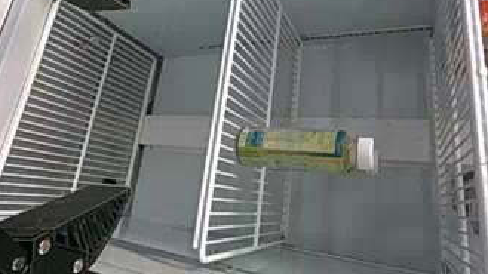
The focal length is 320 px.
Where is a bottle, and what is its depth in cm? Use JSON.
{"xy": [272, 148], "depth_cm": 43.7}
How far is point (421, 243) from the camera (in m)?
0.570
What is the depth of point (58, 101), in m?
0.717
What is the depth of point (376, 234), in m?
0.603
